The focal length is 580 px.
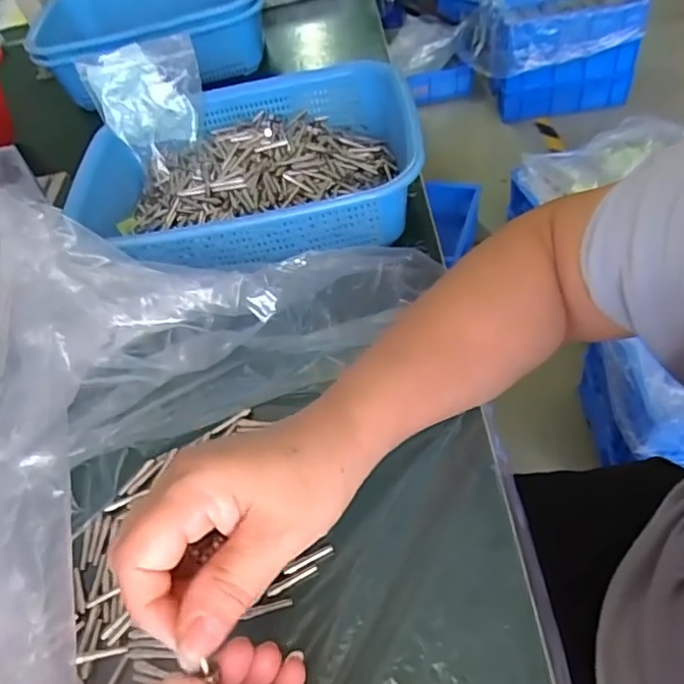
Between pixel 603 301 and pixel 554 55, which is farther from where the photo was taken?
pixel 554 55

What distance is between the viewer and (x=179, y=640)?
22.2 centimetres

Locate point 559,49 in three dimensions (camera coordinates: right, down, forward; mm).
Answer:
(598, -805, 1601)

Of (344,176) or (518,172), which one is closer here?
(344,176)

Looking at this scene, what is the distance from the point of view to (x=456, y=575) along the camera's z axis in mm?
305

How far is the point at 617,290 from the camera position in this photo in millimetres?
321

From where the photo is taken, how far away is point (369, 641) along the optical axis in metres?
0.289

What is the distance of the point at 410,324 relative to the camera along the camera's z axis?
34.8 cm

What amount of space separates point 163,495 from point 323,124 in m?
0.415

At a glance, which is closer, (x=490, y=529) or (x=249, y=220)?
(x=490, y=529)

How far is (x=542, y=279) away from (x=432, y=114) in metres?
1.595

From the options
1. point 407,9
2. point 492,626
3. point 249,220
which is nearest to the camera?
point 492,626

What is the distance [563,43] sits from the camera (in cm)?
159.5

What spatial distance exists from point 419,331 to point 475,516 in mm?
108

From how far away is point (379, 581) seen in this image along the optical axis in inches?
12.04

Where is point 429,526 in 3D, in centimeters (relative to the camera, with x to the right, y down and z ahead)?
(4.8, 10.2, 32.1)

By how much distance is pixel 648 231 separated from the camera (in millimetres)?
304

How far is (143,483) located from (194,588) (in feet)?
0.518

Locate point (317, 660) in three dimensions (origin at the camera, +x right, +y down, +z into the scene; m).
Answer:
(-0.012, 0.158, 0.290)

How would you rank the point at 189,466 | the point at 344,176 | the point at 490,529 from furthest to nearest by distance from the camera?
the point at 344,176 > the point at 490,529 > the point at 189,466

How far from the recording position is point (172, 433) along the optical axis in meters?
0.376

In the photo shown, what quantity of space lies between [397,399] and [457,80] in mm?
1916

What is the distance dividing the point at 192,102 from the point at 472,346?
0.372 m
